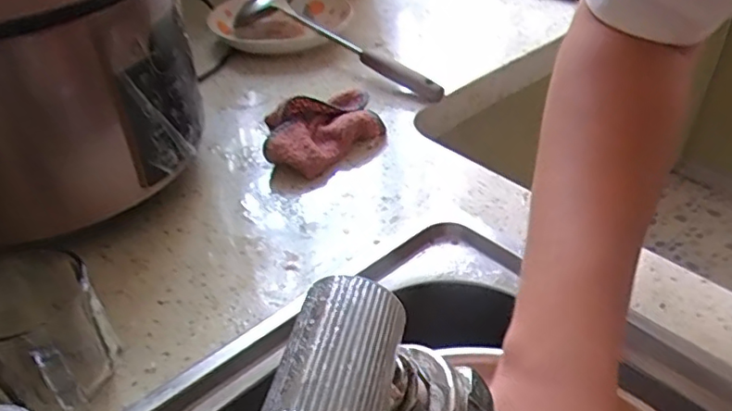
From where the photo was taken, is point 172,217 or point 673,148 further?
point 172,217

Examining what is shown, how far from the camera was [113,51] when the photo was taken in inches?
17.75

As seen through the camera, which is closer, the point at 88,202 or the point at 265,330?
the point at 265,330

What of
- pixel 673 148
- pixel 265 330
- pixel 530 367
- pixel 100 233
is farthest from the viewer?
pixel 100 233

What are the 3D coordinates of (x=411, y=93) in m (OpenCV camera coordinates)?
(0.054, -0.132, 0.691)

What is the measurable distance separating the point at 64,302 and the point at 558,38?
0.65m

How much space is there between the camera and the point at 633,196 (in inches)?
13.36

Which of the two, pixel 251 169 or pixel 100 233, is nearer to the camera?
pixel 100 233

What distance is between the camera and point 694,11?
33.6cm

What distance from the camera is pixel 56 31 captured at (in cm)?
38.7

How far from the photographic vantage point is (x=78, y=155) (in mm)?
542

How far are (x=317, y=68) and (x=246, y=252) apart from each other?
0.34 meters

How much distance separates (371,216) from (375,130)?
0.414 feet

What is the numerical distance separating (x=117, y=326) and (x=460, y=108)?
0.45m

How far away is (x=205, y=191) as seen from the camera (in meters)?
0.55

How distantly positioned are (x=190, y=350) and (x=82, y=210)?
269mm

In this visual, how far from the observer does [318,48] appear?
0.78m

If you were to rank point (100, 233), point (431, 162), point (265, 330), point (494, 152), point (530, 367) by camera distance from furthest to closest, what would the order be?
point (494, 152)
point (431, 162)
point (100, 233)
point (265, 330)
point (530, 367)

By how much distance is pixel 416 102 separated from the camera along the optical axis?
0.66m

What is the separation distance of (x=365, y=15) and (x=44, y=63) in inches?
20.36

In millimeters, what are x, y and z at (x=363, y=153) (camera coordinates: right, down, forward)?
(-2, -52, 589)

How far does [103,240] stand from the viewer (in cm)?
48.8

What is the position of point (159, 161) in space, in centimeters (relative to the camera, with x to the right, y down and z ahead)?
(-17.1, -3.7, 48.9)
